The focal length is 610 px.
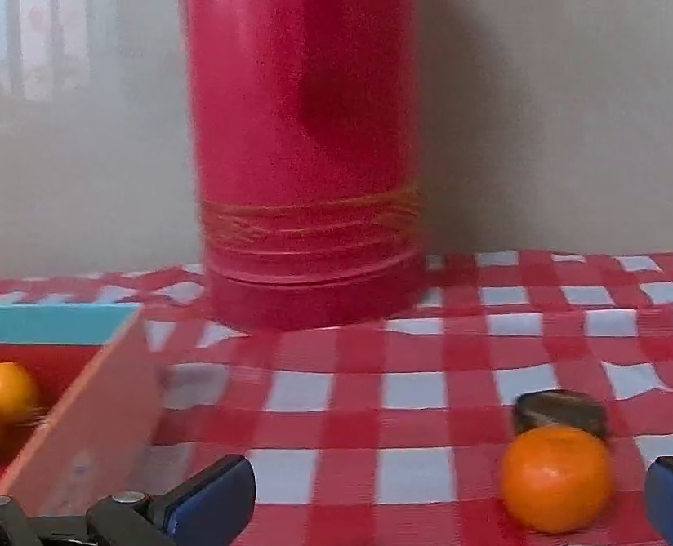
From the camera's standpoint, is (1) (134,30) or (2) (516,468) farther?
(1) (134,30)

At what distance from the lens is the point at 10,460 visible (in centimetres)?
25.1

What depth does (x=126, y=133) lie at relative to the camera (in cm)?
49.2

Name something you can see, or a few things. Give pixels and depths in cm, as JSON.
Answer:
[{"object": "red box", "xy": [76, 437], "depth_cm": 19.6}]

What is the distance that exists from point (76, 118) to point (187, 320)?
0.241 metres

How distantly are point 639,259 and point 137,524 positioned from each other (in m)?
0.437

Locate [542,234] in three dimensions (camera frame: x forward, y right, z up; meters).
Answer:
(0.473, 0.165, 0.032)

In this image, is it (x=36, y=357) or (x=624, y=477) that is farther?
(x=36, y=357)

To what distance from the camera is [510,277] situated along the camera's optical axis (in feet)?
1.344

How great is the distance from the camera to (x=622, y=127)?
17.23 inches

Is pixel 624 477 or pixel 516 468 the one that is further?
pixel 624 477

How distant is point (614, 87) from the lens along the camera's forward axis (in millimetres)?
428

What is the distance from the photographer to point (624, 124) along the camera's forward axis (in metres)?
0.436

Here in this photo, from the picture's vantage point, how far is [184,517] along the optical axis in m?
0.102

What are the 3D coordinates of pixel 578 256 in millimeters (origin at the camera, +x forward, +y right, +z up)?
(435, 181, 14)

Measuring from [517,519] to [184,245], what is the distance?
393 millimetres

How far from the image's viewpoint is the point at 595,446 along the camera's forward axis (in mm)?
187

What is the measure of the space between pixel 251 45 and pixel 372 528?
0.787 feet
